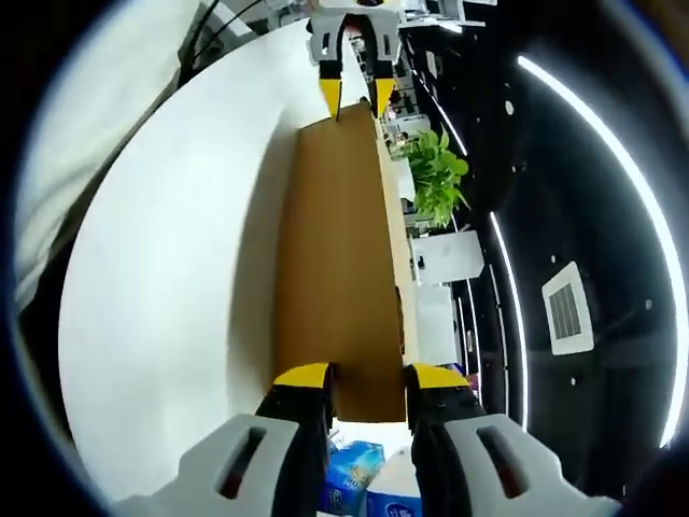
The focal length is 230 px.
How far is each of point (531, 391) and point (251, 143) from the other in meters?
4.419

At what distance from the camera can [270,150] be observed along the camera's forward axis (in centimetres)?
17.7

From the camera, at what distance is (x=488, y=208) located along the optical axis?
3916mm

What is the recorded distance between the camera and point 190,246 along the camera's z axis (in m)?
0.094

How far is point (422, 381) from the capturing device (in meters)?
0.087

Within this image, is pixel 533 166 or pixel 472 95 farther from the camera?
pixel 472 95

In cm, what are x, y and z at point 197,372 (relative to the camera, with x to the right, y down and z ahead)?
(-8.4, 5.6, 8.2)

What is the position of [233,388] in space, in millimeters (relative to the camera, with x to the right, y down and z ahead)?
(-75, 74, 101)

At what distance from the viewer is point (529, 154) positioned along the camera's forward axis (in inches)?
85.80

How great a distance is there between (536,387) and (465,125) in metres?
5.112

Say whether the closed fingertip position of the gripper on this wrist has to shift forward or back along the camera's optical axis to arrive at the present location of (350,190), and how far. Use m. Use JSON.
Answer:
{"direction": "forward", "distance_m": 0.039}

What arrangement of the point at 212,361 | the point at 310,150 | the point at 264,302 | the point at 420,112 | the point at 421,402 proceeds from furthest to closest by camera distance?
the point at 420,112 → the point at 310,150 → the point at 264,302 → the point at 212,361 → the point at 421,402

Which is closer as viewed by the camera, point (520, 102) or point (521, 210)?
point (520, 102)

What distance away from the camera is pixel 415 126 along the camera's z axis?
4769 mm

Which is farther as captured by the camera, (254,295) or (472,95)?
(472,95)

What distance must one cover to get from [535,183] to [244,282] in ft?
11.004

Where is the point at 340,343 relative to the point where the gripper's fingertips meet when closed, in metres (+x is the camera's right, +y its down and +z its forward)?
(-0.024, -0.007, 0.000)

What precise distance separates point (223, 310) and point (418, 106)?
609.4cm

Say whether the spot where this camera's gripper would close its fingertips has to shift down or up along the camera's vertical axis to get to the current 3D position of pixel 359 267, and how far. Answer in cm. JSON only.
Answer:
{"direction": "up", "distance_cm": 5.2}

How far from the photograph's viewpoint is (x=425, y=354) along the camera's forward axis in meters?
1.107

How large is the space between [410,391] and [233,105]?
0.223 metres

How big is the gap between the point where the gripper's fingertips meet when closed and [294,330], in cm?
6.1

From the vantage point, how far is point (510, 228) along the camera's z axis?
3.235m

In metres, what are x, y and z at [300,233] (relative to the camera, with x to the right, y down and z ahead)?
(-0.048, -0.023, 0.171)

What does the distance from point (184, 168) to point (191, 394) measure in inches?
4.72

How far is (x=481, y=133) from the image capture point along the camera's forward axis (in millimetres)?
3271

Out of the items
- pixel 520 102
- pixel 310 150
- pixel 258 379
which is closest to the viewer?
pixel 258 379
